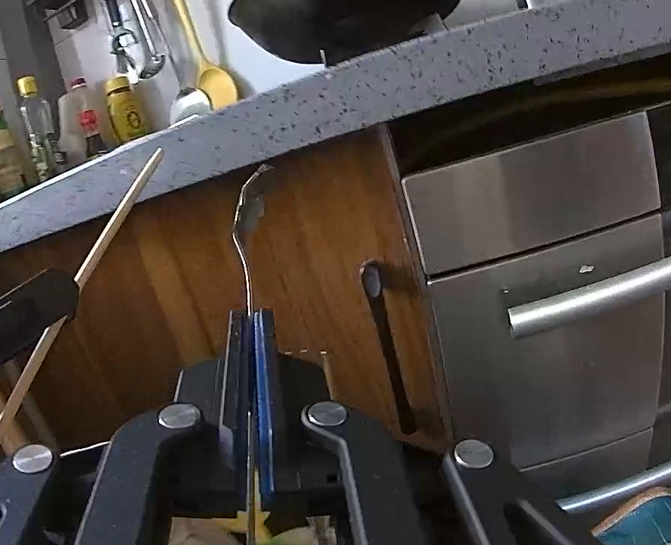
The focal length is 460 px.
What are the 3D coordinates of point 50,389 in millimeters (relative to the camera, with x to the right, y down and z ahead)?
(-318, 146, 448)

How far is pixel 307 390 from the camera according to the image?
0.313 feet

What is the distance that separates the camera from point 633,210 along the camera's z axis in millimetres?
291

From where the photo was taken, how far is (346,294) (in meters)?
0.346

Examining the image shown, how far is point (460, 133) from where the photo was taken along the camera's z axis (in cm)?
33.9

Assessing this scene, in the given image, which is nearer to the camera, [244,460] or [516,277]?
[244,460]

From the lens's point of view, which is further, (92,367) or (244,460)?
(92,367)

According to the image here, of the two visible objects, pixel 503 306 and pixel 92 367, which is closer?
pixel 503 306

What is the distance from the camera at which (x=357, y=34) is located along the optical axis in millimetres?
494

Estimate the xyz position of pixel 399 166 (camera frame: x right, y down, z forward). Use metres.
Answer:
(0.046, -0.073, 0.318)

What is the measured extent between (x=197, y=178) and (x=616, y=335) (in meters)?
0.349

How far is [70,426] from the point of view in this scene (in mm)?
464

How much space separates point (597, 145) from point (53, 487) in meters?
0.344

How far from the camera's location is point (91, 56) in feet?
2.785

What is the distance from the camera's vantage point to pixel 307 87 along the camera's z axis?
272mm

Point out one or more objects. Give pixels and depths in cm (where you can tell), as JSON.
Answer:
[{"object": "speckled grey stone countertop", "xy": [440, 52], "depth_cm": 25.3}, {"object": "brushed-steel oven", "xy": [627, 262]}, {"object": "metal spoon", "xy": [253, 210]}]

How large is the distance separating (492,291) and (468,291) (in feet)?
0.060

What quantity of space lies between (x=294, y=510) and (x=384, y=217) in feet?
0.872
